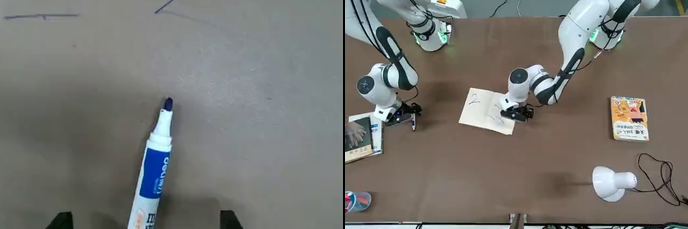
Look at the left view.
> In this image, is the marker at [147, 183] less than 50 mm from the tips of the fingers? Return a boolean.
True
